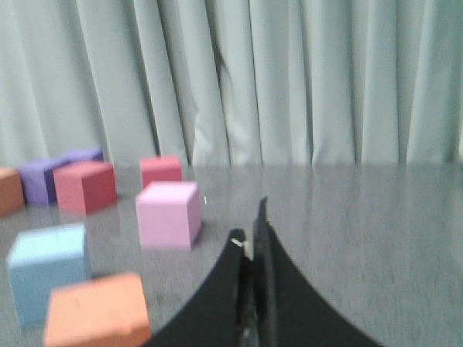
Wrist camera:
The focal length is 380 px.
<question>If I wanted my jaws lined up with the dented orange cube near x=101, y=312, how far would I slide sideways?
Options: right 100 mm | left 100 mm</question>
<answer>left 100 mm</answer>
<question>Quick check: fingertips to the dented orange cube near x=101, y=312, along the approach axis, how far?
Options: 55 mm | 105 mm | 198 mm | 376 mm</question>
<answer>105 mm</answer>
<question>How far ahead of the fingertips, along the gripper's axis, is the block near x=167, y=205?
Options: 302 mm | 204 mm</question>
<answer>302 mm</answer>
<question>What vertical jog, in the tool frame, puts the fingertips in line with the dented orange cube near x=101, y=312?
Options: up 120 mm | down 120 mm</question>
<answer>down 120 mm</answer>
